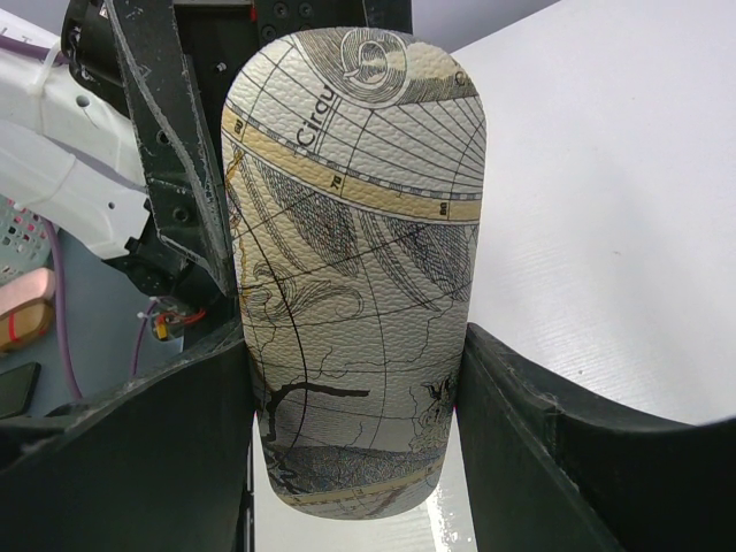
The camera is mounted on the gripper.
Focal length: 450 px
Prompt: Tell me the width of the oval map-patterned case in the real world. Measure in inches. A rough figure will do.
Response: 2 in

